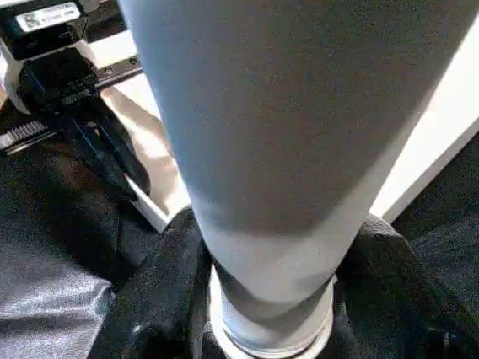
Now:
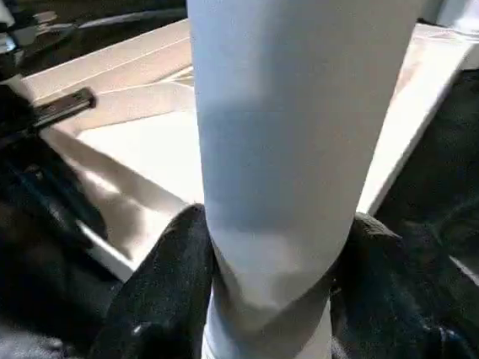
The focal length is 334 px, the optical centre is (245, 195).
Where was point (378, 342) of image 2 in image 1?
on the gripper
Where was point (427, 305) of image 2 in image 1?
on the gripper
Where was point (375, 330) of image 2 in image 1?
on the gripper
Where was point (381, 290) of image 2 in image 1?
on the gripper
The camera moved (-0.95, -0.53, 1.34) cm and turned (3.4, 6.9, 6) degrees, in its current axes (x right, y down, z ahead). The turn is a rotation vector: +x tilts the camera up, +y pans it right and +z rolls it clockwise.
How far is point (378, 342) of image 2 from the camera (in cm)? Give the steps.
Same point in image 1: it moves with the camera, so can't triangulate
Depth by eye ≈ 7.4 cm
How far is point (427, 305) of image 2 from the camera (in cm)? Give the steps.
Same point in image 1: it moves with the camera, so can't triangulate
Depth by eye ≈ 6.5 cm
